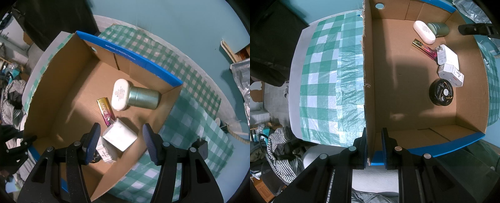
The segment joining the small white carton seen at column 106, row 152 and the cardboard box seen at column 51, row 99 has a length of 7.0 inches.
Of the pink-gold bar seen at column 106, row 112 and the small white carton seen at column 106, row 152, the camera is closer to the small white carton.
Seen from the camera, the surface at column 186, row 104 lies at a depth of 8.4 inches.
From the viewpoint of this photo, the cardboard box seen at column 51, row 99 is 7.7 inches away.
